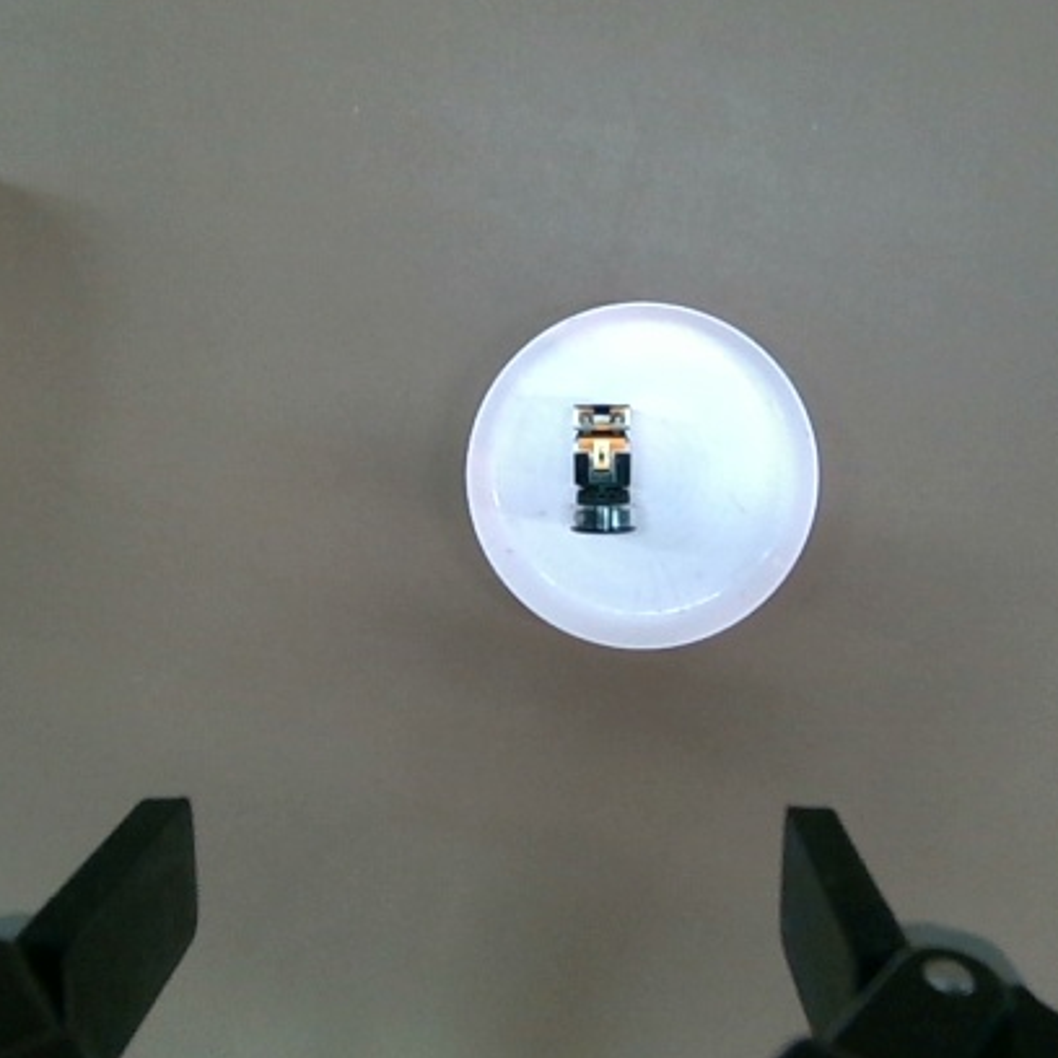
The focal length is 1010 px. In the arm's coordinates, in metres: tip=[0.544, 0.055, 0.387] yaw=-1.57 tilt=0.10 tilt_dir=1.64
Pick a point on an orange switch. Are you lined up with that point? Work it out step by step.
Orange switch: pixel (602, 473)
Where the gripper would land: (605, 496)
Gap right in the image ≈ -0.001 m
Gap up in the image ≈ 0.012 m
Image right, in the arm's axes = (cos(yaw), sin(yaw)) = (cos(-1.57), sin(-1.57)) = (0.001, -1.000)
Image up, in the arm's axes = (-sin(yaw), cos(yaw)) = (1.000, 0.001)
Move = gap right × image right + gap up × image up = -0.001 × (0.001, -1.000) + 0.012 × (1.000, 0.001) = (0.012, 0.001) m
Goal = tip + move = (0.544, 0.055) + (0.012, 0.001) = (0.556, 0.056) m
Distance to move = √(0.012² + 0.001²) = 0.012 m
Lined up (within 0.02 m)? 0.012 < 0.02, so yes
